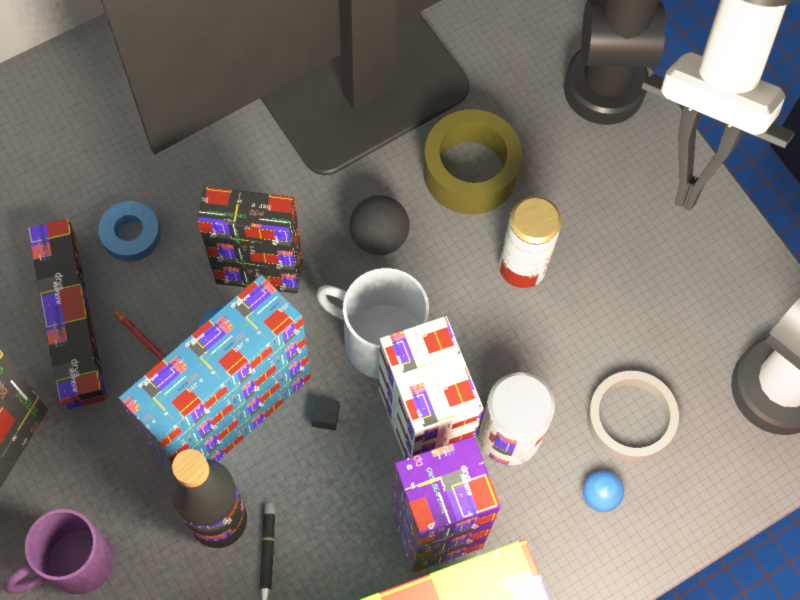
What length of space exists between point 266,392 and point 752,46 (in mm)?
600

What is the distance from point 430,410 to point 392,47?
0.443m

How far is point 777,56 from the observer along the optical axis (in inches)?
101.41

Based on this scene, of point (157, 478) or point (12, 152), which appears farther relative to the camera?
point (12, 152)

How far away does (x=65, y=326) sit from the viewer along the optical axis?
4.574ft

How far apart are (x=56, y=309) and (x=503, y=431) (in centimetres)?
49.8

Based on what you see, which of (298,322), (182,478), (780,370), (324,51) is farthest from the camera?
(324,51)

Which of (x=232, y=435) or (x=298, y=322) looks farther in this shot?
(x=232, y=435)

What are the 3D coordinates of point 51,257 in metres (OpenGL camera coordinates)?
(-0.378, 0.046, -1.422)

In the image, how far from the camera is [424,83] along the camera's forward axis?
1.540 meters

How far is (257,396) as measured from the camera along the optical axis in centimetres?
131.8

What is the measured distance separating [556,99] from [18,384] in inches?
27.32

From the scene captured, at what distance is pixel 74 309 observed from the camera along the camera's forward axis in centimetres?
140.1

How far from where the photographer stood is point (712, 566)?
2215mm

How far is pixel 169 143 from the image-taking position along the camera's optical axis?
4.603ft

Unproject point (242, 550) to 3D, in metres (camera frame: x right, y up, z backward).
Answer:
(-0.162, -0.258, -1.350)

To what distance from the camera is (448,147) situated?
151.7 centimetres
